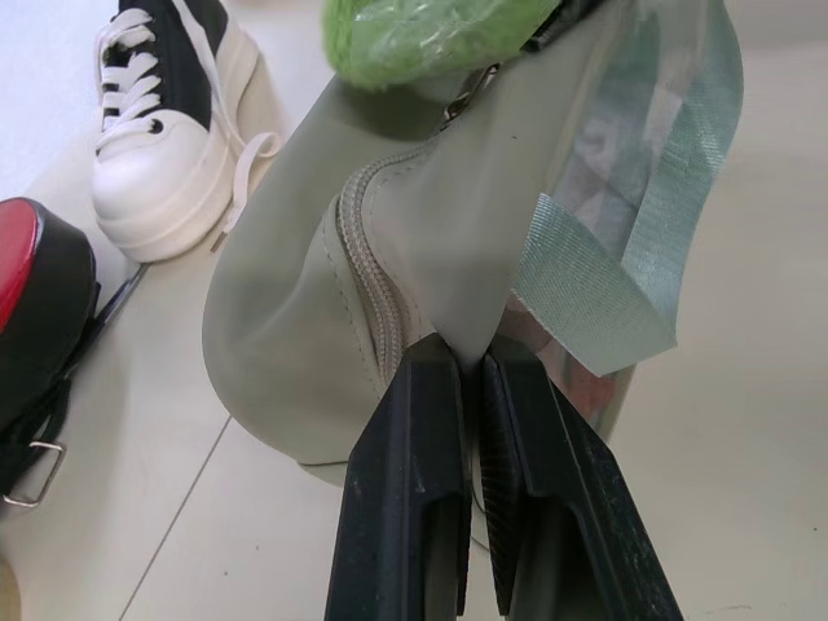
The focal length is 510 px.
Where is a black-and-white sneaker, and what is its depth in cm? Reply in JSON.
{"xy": [162, 131], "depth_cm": 33.6}
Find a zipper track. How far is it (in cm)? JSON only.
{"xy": [369, 278], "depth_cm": 10.2}
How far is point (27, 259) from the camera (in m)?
0.293
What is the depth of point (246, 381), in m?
0.122
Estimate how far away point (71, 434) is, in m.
0.317
